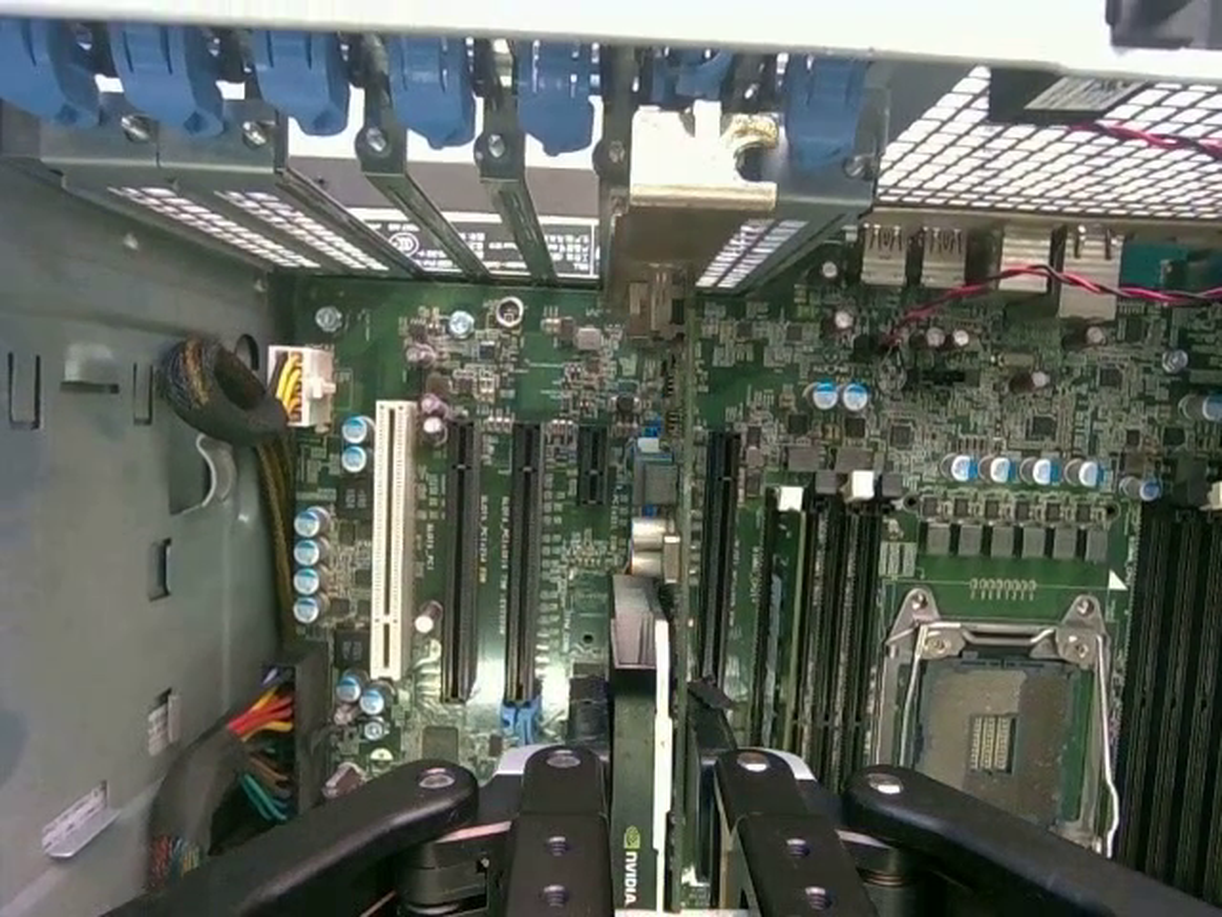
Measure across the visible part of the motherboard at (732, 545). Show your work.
Physical span ≈ 27.0 cm
Edge pixels: (298, 519), (1137, 570)
Apparent span = √((1137 − 298)² + (570 − 519)²) = 841 px
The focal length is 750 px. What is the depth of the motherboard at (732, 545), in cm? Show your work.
Depth = focal length × physical span ÷ apparent span = 750 × 27.0 ÷ 841 = 24.1 cm
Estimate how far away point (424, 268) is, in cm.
21.9
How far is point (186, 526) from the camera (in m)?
0.192
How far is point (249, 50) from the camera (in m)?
0.123
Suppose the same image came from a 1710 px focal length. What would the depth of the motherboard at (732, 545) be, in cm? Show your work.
Depth = focal length × physical span ÷ apparent span = 1710 × 27.0 ÷ 841 = 54.9 cm
